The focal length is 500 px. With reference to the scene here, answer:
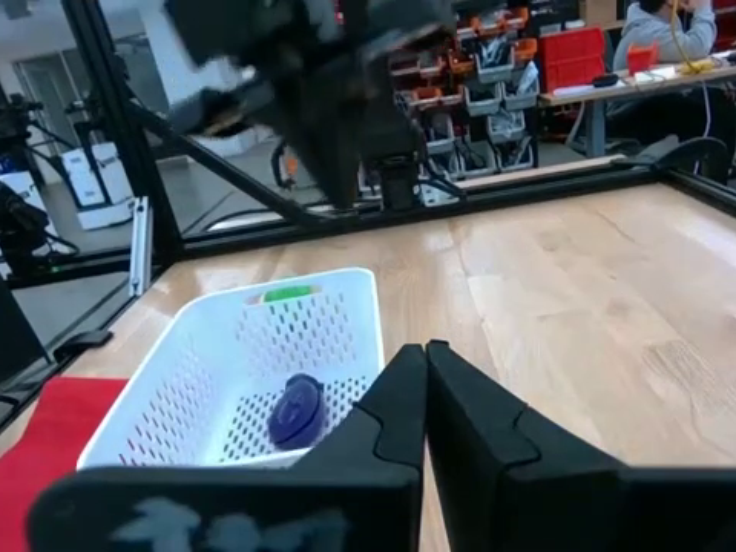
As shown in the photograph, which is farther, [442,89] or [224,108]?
[442,89]

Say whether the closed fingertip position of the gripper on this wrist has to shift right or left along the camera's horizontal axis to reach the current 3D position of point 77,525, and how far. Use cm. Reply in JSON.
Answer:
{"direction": "left", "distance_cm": 3.4}

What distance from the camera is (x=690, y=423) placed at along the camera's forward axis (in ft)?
0.933

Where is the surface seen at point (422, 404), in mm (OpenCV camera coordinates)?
(8, 19, 76)

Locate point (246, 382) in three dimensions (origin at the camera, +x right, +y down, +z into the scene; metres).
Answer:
(-0.097, 0.085, 0.398)

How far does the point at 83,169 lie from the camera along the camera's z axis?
11.237ft

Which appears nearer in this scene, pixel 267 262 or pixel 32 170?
pixel 267 262

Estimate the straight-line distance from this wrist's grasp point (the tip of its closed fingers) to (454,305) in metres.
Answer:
0.357

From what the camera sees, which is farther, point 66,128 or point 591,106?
point 66,128

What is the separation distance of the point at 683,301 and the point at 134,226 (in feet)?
2.067

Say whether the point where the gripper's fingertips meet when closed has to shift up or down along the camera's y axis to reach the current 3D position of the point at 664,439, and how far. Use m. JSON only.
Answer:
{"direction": "down", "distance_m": 0.074}

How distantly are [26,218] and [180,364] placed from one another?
523mm

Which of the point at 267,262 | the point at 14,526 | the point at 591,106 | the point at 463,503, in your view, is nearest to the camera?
the point at 463,503

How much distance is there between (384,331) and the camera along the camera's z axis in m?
0.443

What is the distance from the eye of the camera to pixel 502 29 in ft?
5.671

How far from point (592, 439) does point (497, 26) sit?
1.755 metres

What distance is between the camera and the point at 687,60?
5.969 feet

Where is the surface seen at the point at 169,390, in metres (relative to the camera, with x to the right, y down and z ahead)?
(-0.129, 0.074, 0.326)

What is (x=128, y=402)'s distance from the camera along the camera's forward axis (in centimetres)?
28.3

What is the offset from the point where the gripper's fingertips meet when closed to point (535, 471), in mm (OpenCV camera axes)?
(7, 3, -53)

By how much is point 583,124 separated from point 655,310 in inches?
77.87

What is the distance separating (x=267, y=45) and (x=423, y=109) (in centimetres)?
168.5

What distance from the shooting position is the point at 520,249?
0.543 meters

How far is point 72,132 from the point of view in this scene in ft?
11.196

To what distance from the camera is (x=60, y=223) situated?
3506 millimetres

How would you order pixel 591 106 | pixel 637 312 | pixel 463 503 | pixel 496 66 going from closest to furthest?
pixel 463 503 < pixel 637 312 < pixel 496 66 < pixel 591 106

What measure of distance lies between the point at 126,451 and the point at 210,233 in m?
0.504
